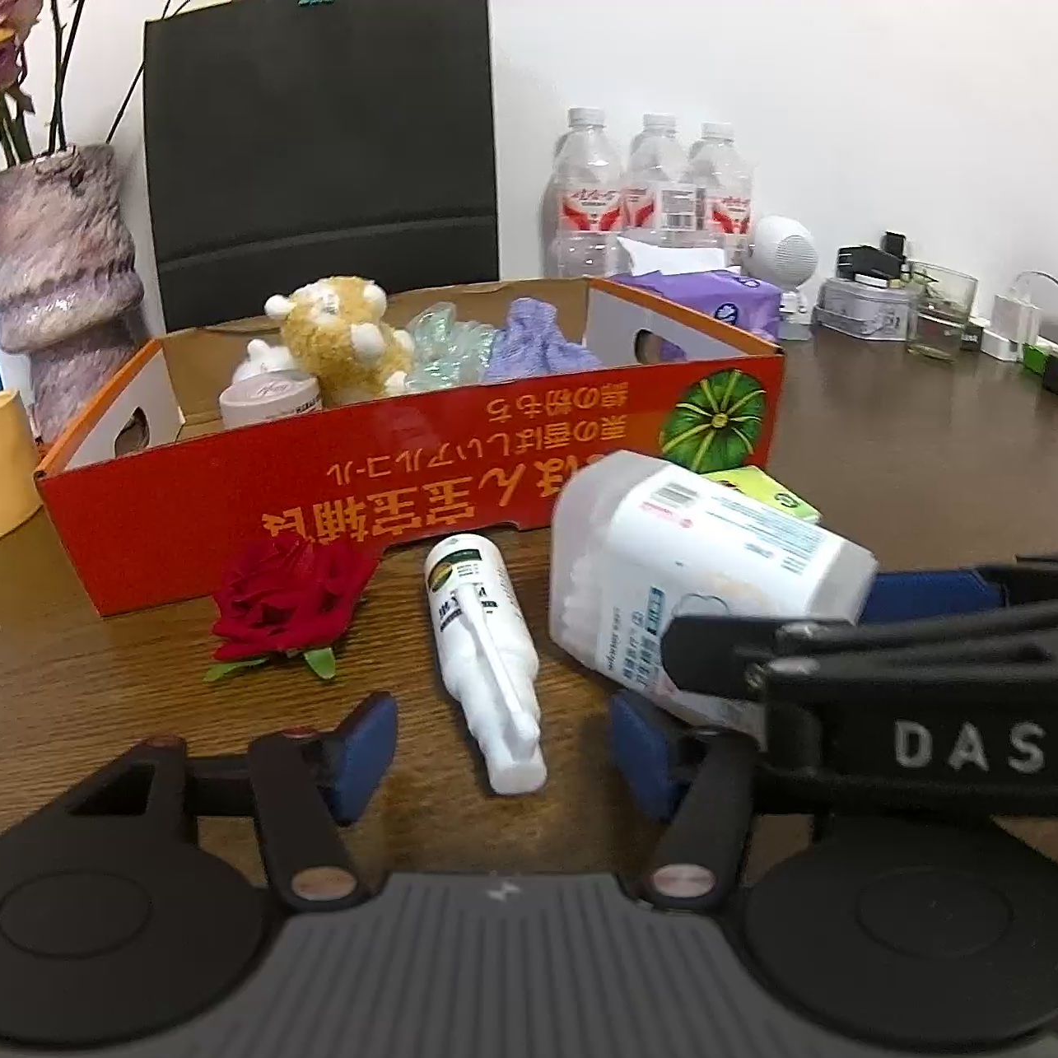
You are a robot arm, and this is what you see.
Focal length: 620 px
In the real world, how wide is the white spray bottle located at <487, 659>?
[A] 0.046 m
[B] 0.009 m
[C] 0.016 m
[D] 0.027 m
[D] 0.027 m
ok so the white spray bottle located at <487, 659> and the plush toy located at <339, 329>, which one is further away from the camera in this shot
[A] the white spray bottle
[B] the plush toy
[B] the plush toy
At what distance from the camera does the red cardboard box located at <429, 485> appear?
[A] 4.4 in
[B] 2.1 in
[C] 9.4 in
[C] 9.4 in
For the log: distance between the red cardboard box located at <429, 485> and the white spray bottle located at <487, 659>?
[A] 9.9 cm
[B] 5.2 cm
[A] 9.9 cm
